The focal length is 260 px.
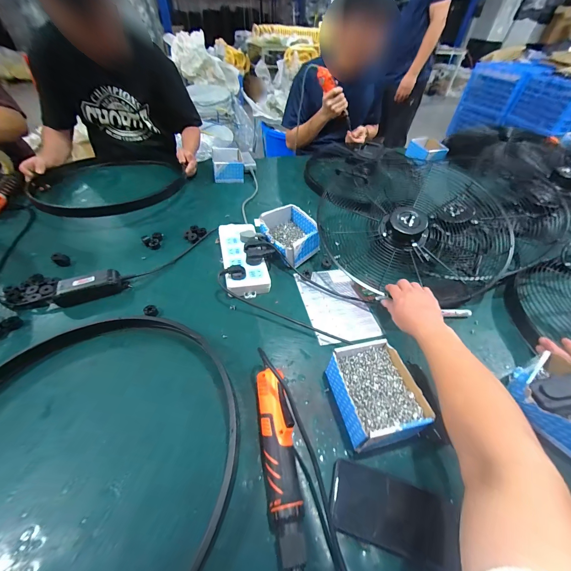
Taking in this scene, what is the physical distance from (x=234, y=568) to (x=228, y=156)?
1.114m

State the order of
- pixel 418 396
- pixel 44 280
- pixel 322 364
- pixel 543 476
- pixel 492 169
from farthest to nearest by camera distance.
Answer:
pixel 492 169 > pixel 44 280 > pixel 322 364 > pixel 418 396 > pixel 543 476

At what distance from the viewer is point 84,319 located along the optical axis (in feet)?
1.774

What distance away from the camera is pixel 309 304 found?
583mm

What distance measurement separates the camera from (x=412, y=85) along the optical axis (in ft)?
6.401

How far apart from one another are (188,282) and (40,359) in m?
0.294

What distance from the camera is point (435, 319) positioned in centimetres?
43.4

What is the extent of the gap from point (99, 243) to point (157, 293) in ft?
0.983

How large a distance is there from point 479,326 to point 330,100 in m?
1.007

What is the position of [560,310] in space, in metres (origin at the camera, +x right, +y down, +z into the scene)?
(0.657, 0.061, 0.614)

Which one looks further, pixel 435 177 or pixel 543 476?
pixel 435 177

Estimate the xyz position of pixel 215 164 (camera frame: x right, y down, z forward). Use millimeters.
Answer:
(-245, -423, 903)

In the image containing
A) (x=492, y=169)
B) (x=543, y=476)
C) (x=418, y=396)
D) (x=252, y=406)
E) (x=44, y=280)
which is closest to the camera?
(x=543, y=476)

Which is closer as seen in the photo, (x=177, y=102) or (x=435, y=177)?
(x=435, y=177)

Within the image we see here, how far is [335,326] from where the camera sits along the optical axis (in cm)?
54.6

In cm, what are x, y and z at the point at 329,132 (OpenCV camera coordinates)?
(20.8, -72.1, 121.2)

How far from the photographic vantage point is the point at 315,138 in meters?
1.233

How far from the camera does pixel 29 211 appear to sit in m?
0.785

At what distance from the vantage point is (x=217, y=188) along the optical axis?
974mm

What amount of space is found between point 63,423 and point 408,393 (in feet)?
1.765

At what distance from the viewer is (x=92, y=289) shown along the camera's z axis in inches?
21.97

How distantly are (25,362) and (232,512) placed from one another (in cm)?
44.3

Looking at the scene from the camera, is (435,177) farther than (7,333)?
Yes
